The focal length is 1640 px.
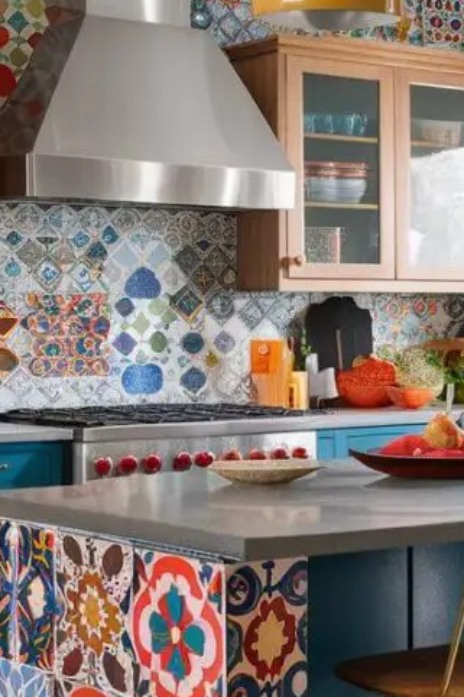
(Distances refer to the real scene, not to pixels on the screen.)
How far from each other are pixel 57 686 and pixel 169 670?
40cm

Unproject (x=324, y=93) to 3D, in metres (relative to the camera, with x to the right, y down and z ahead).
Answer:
(0.34, -0.93, 5.96)

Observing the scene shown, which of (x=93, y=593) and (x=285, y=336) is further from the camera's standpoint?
(x=285, y=336)

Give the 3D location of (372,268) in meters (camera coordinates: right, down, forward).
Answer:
(0.52, -0.30, 6.01)

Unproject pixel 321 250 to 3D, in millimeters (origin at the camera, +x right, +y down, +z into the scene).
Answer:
(324, -353, 5920)

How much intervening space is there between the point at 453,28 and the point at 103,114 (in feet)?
6.37

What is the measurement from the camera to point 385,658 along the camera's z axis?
3.04m

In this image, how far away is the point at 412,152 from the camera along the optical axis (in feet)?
20.2

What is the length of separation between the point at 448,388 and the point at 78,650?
113 centimetres

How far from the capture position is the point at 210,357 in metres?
6.05

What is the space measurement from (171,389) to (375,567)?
9.31ft

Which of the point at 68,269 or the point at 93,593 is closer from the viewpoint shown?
the point at 93,593

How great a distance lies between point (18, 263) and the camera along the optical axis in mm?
5616

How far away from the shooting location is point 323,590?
10.2 feet

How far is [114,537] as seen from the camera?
2.97 meters

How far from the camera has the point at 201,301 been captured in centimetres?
603

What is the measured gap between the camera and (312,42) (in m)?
5.90

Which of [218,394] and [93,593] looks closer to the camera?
[93,593]

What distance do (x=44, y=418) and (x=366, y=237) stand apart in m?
1.51

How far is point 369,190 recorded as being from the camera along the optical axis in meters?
6.05

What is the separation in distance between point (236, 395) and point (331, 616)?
301cm
